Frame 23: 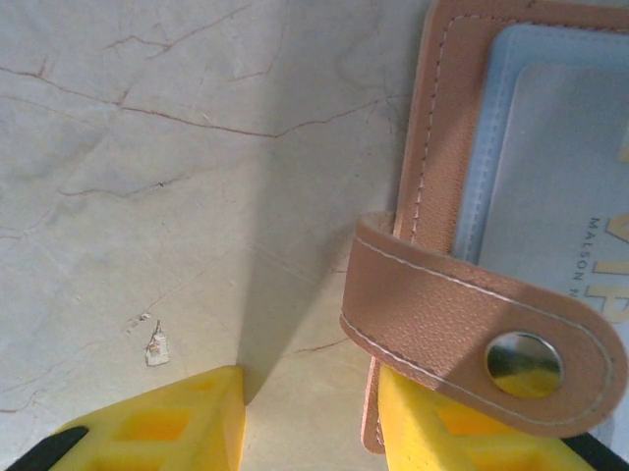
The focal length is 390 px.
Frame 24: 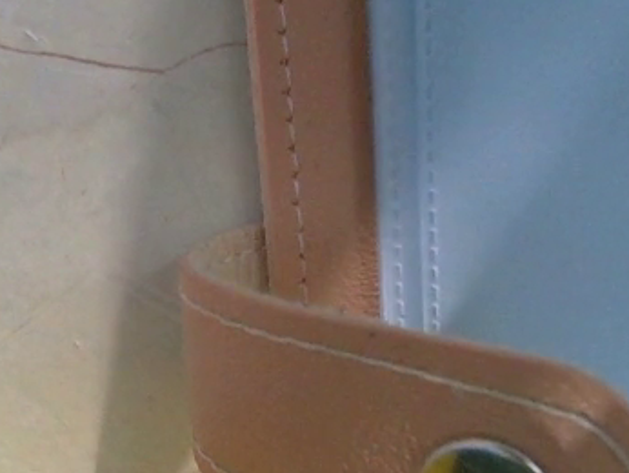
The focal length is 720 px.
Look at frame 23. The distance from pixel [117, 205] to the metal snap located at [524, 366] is 7.7 centimetres.
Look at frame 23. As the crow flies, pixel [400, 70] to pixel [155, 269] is 6.5 centimetres.
